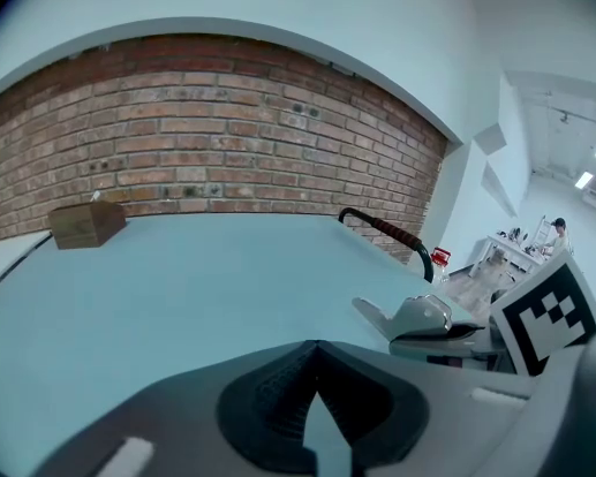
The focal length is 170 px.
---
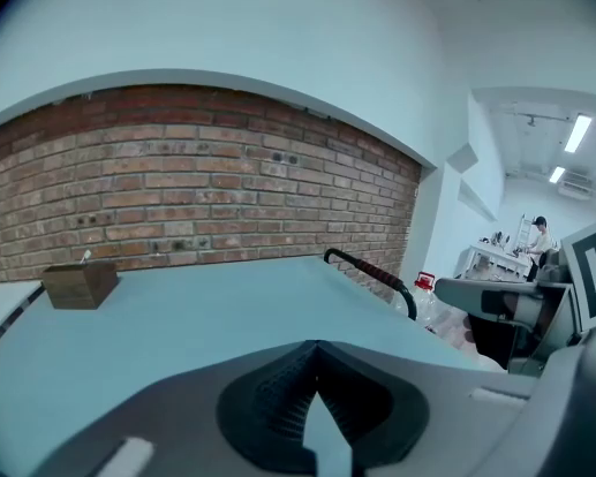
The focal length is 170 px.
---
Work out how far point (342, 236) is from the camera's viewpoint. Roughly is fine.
0.94 metres
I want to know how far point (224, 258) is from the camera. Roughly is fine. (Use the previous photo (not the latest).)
0.38 metres
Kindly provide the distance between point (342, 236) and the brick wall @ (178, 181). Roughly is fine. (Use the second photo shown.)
0.81 metres
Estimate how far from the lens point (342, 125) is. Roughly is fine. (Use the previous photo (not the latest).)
0.69 metres
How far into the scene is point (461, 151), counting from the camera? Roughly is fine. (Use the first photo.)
0.85 metres
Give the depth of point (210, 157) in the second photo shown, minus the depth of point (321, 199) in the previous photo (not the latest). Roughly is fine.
-0.22 metres
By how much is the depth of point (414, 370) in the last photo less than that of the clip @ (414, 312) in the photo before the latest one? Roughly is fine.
0.08 metres
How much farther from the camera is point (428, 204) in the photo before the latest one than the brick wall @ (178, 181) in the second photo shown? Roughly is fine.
0.56 metres
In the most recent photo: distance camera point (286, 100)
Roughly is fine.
0.60 metres
